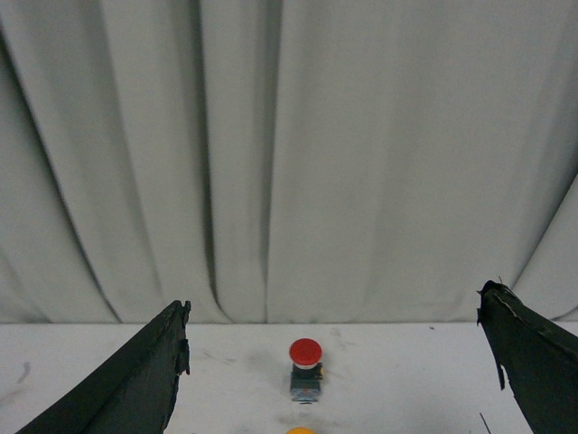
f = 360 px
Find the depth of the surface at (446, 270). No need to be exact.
48 cm.

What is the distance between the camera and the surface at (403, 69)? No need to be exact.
34 cm.

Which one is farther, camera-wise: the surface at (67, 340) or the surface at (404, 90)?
The surface at (67, 340).

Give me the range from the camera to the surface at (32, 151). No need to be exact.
40 cm.

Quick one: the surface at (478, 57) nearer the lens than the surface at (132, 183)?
Yes.

